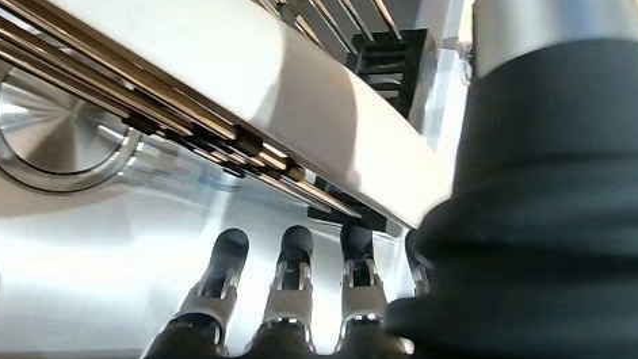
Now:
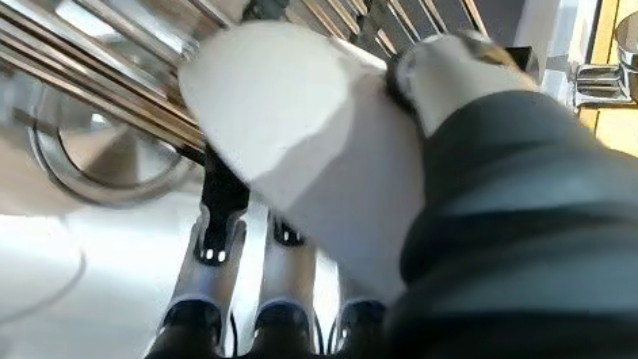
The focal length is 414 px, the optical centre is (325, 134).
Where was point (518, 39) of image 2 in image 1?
[417, 23]
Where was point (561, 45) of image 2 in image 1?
[453, 27]
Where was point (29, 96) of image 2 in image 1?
out of view
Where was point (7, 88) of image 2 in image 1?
out of view
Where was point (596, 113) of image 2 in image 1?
hidden
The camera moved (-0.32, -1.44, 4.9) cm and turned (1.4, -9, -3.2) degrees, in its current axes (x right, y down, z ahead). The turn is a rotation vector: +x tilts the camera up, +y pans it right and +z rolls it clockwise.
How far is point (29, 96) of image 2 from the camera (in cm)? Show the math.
Same point in image 1: out of view, so can't triangulate
Depth ≈ 27.1 cm
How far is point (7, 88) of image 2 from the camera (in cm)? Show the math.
Same point in image 1: out of view, so can't triangulate
Depth ≈ 26.2 cm
